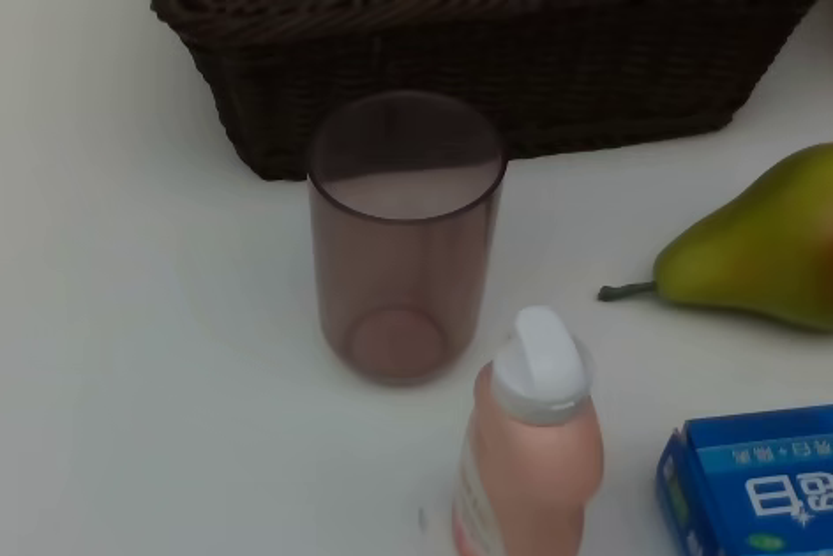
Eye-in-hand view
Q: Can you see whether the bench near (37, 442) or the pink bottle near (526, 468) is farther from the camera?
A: The more distant is the bench.
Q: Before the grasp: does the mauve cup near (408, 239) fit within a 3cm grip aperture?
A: no
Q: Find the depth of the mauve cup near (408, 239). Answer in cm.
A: About 29.6cm from the camera.
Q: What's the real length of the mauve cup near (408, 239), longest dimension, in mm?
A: 89mm or so.
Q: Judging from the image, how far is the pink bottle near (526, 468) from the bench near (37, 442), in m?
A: Straight line: 0.168m.
